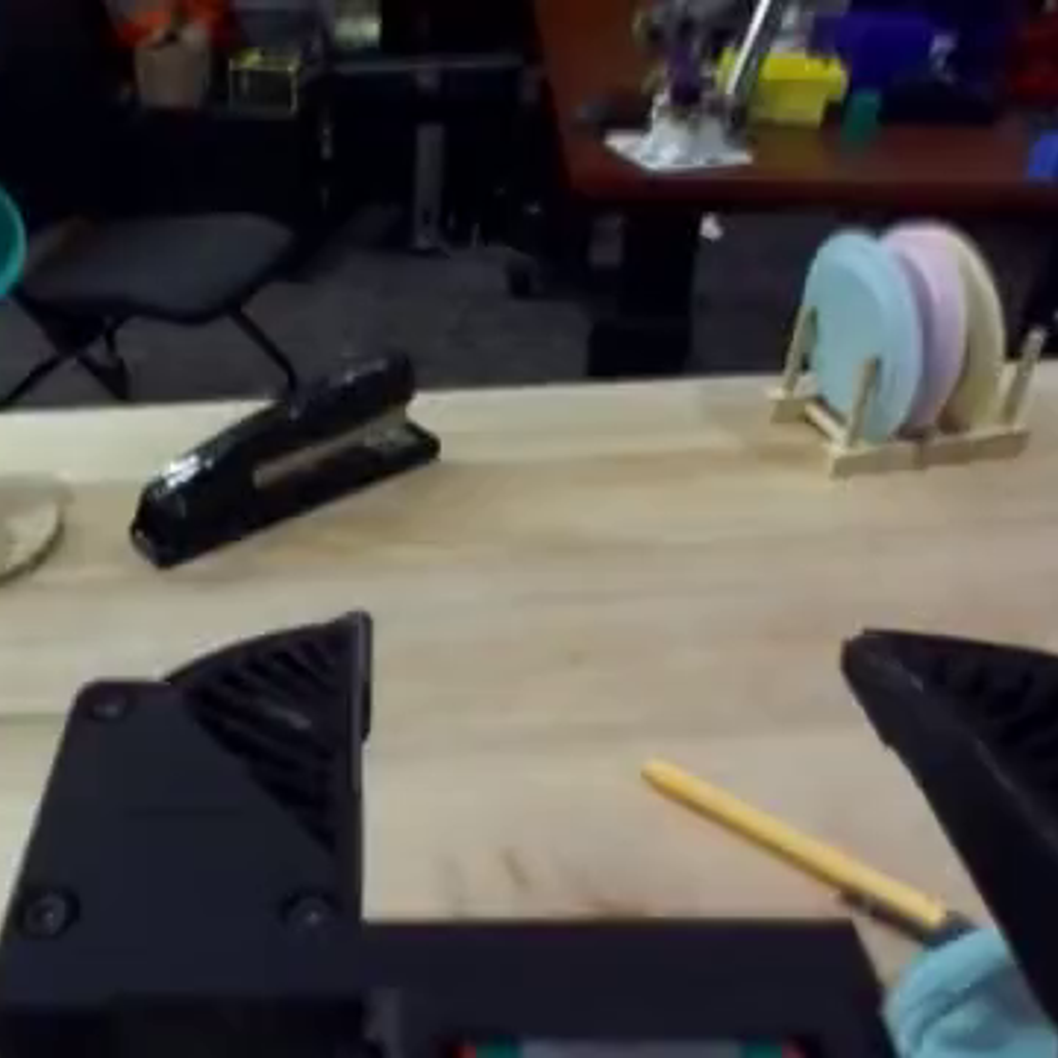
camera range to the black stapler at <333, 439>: 592 mm
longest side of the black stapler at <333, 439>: 166 mm
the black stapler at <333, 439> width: 59 mm
